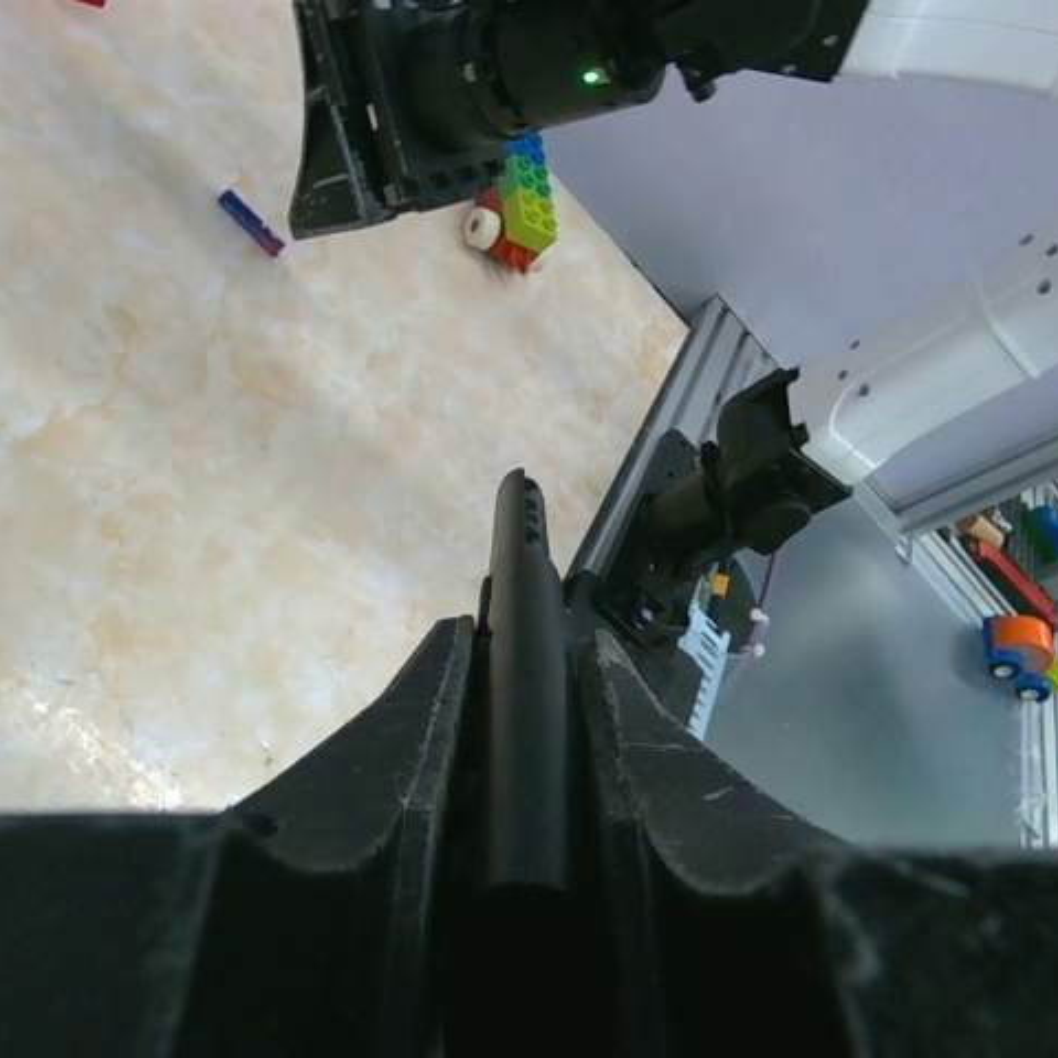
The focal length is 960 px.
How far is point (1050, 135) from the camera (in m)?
0.709
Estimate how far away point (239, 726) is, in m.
0.424
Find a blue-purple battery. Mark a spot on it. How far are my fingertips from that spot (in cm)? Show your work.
Where the fingertips would meet: at (522, 653), depth ≈ 14.9 cm
Blue-purple battery: at (252, 223), depth ≈ 54.1 cm
Ahead = object depth - fingertip depth = 54.1 - 14.9 = 39.2 cm
Right of the fingertips ≈ -15.4 cm
Down from the fingertips ≈ -19.3 cm
Distance = sqrt(ahead^2 + right^2 + down^2) = sqrt(39.2^2 + (-15.4)^2 + (-19.3)^2) = 46.3 cm
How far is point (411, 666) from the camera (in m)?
0.128
